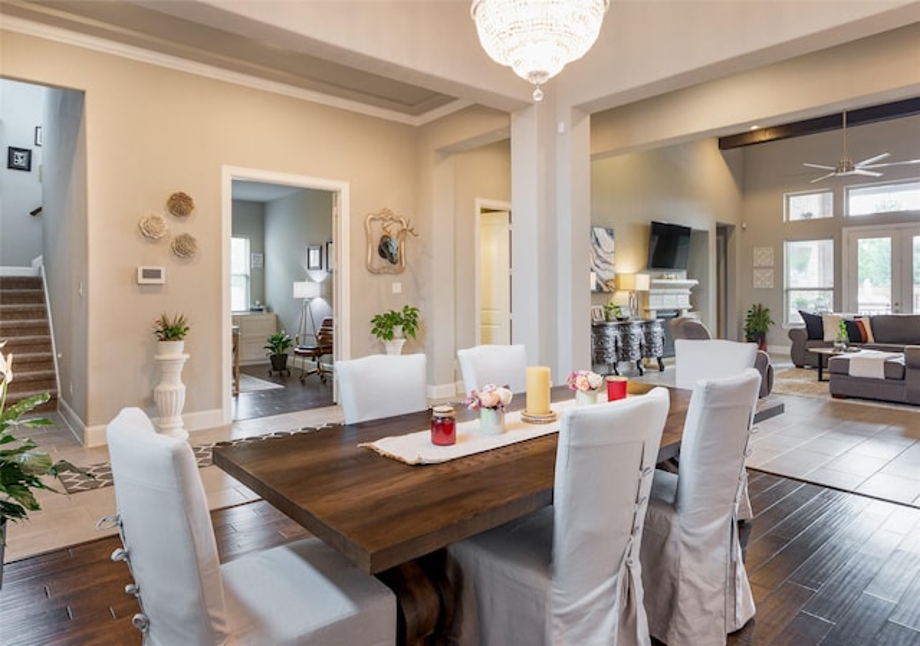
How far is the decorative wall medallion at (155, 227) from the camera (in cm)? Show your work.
Opposite edges: (138, 227), (168, 227)
Physical span ≈ 25.3 cm
Span in pixels = 168 - 138 = 30 px
Focal length ≈ 560 px
Distance from the camera = focal length × physical span / span in pixels = 560 × 25.3 / 30 = 472.3 cm
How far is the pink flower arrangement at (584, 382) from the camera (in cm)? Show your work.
Opposite edges: (566, 381), (603, 381)
Physical span ≈ 15.4 cm
Span in pixels = 603 - 566 = 37 px
Distance from the camera = focal length × physical span / span in pixels = 560 × 15.4 / 37 = 233.1 cm
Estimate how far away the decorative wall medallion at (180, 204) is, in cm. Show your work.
Opposite edges: (166, 204), (194, 204)
Physical span ≈ 24.4 cm
Span in pixels = 194 - 166 = 28 px
Distance from the camera = focal length × physical span / span in pixels = 560 × 24.4 / 28 = 488.0 cm
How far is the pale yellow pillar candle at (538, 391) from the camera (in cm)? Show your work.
Opposite edges: (538, 365), (537, 416)
Physical span ≈ 20.5 cm
Span in pixels = √((538 - 537)² + (416 - 365)²) = 51 px
Distance from the camera = focal length × physical span / span in pixels = 560 × 20.5 / 51 = 225.1 cm
